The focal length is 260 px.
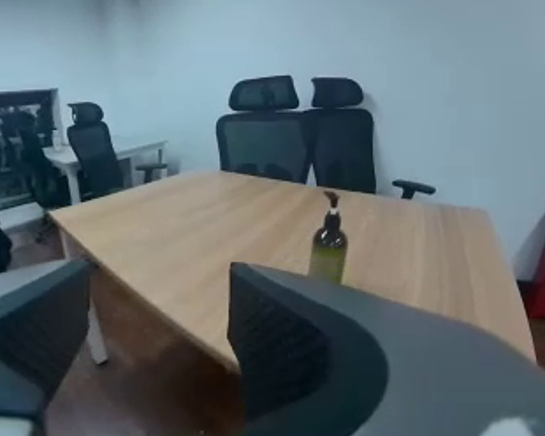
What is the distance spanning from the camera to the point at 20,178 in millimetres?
1504

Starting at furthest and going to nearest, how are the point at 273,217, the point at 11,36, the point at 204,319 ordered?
the point at 11,36 > the point at 273,217 > the point at 204,319

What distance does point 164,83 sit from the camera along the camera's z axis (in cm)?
186.0

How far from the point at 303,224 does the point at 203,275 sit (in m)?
0.33

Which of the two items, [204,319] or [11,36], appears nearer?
[204,319]

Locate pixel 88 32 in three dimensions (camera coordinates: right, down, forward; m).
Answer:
(-1.506, -1.600, 1.537)

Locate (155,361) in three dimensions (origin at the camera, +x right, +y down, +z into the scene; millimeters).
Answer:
(-372, 540, 890)

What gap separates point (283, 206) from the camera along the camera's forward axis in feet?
2.76

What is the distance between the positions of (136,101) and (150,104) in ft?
0.47

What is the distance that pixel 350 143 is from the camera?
1.38 m

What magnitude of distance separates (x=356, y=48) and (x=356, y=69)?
0.11 metres

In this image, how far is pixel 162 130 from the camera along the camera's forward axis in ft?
6.75

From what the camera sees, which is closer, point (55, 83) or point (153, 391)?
point (153, 391)

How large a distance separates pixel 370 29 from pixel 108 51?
2.15 meters

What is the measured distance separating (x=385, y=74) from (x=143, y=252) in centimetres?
135.8

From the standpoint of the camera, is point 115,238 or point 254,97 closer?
point 115,238

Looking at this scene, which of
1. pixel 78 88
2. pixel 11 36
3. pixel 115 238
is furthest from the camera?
pixel 78 88

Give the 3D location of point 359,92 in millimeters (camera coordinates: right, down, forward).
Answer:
(476, -600, 1316)

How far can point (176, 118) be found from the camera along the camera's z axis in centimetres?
194.8

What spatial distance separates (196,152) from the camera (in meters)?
1.99

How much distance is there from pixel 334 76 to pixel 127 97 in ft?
5.67

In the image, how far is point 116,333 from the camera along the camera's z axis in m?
0.95

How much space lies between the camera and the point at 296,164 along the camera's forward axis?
1.24 m
